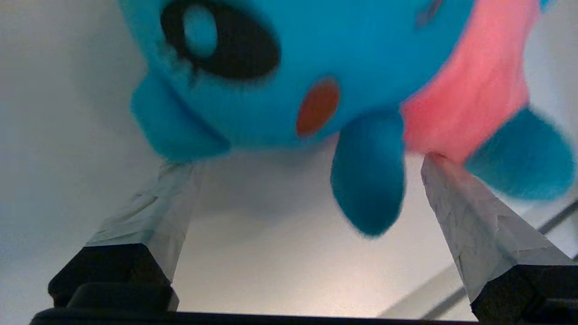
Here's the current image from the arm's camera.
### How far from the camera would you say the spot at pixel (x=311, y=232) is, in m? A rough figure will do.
0.15 m

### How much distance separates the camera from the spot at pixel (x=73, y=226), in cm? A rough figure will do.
12 cm

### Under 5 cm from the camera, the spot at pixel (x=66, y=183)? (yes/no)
no

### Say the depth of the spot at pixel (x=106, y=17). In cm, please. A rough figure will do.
12 cm

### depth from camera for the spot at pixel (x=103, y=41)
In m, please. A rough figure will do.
0.12 m

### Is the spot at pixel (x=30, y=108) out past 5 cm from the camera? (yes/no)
yes

